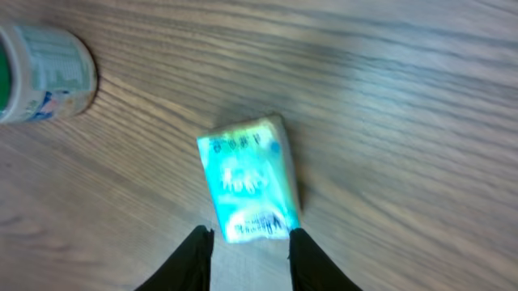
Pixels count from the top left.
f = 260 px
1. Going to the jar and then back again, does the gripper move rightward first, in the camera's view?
No
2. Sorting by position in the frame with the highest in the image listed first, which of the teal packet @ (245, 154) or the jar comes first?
The jar
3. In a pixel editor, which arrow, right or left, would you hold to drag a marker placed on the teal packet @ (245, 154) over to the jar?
Left
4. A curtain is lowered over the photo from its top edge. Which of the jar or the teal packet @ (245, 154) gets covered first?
The jar
